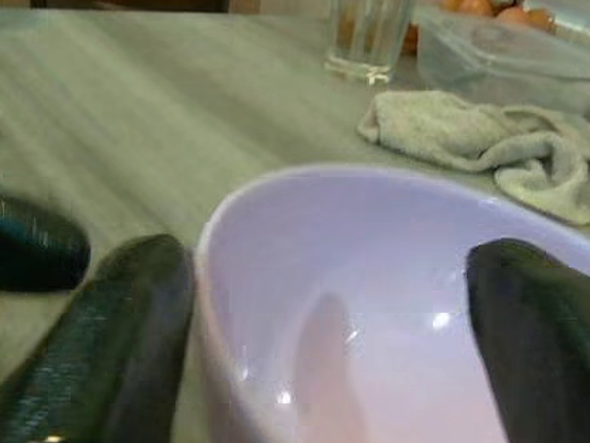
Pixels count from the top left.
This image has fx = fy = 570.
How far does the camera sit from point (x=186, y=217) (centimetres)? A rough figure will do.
approx. 26cm
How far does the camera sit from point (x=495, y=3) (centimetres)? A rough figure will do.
approx. 54cm
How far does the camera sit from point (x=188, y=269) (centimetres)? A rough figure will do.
approx. 10cm
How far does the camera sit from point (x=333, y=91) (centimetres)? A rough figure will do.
approx. 43cm
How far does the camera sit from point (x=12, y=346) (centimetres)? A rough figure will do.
approx. 18cm
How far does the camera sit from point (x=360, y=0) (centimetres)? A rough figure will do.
approx. 44cm
